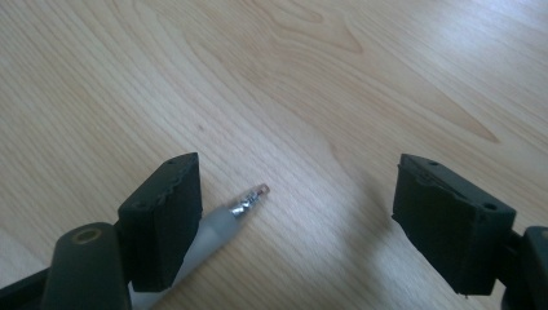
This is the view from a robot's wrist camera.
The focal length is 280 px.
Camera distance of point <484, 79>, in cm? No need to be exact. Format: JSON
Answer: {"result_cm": 13}
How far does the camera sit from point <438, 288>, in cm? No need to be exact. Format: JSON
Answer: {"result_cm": 10}
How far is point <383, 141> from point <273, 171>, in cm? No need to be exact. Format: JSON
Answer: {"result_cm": 5}
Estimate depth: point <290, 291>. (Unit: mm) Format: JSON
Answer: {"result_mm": 97}
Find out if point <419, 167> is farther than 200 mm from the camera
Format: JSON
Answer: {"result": false}
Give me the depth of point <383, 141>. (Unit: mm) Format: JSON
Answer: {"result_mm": 119}
